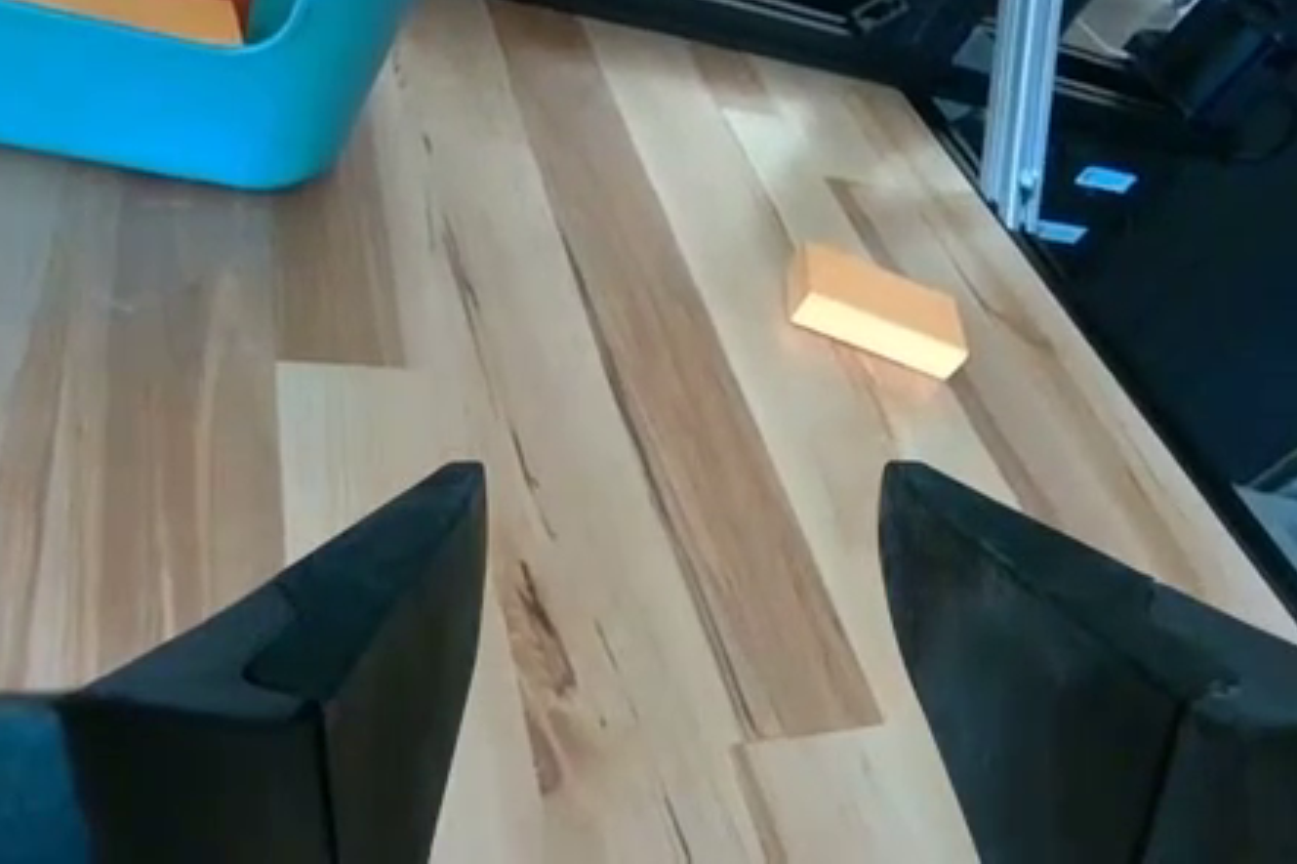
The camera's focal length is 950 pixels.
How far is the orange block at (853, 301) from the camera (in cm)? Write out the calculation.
True span ≈ 6.2 cm
Edge pixels: (791, 277), (963, 343)
Apparent span = √((963 - 791)² + (343 - 277)²) = 184 px
Depth = focal length × true span / apparent span = 950 × 6.2 / 184 = 32.0 cm
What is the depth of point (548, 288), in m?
0.279
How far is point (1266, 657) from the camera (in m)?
0.064
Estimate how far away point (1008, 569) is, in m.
0.079
